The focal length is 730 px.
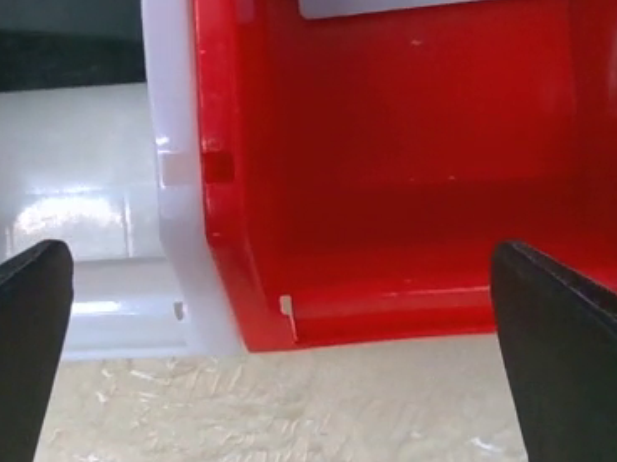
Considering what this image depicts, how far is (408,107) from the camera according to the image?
23.6cm

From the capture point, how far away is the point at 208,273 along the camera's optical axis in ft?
0.583

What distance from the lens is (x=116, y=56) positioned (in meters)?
0.231

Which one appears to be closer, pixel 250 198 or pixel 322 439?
pixel 250 198

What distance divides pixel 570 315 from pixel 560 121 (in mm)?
141

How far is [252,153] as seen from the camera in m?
0.178

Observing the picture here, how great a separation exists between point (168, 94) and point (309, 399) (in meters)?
0.128

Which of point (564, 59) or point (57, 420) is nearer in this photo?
point (564, 59)

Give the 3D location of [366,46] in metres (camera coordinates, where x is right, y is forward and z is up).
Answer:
(0.019, 0.235, 0.061)

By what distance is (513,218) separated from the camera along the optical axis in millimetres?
235

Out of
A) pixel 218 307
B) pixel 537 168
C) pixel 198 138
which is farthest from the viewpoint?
pixel 537 168

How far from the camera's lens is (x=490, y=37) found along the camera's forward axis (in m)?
0.234

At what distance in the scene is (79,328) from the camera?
0.205 metres

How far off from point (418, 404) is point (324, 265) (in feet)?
0.218

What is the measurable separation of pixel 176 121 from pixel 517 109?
12.2 centimetres

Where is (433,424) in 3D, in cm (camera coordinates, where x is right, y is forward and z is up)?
(4.2, 25.1, -6.5)

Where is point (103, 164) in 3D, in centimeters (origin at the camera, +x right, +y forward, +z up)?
(-6.9, 24.2, 2.2)

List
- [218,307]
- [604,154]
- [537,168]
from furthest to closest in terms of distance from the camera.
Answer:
[537,168] > [604,154] > [218,307]

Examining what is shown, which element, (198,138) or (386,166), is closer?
(198,138)

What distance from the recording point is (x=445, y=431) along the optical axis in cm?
25.1

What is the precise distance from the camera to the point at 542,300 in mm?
122

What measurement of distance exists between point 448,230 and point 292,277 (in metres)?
0.059

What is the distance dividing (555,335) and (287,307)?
9.1 centimetres
